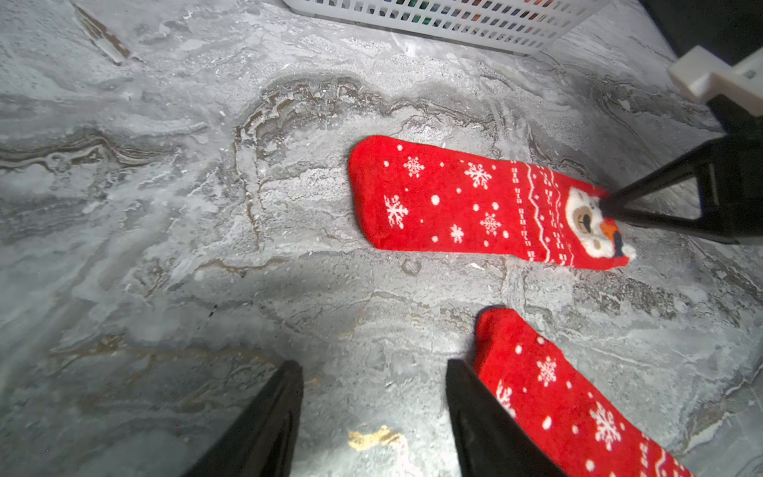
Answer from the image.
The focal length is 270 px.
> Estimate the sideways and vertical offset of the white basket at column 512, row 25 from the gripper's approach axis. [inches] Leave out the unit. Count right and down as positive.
(5, -5)
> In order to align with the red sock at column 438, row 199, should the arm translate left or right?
right
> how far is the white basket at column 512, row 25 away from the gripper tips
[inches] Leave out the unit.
12
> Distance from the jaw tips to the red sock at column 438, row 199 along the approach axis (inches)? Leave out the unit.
5
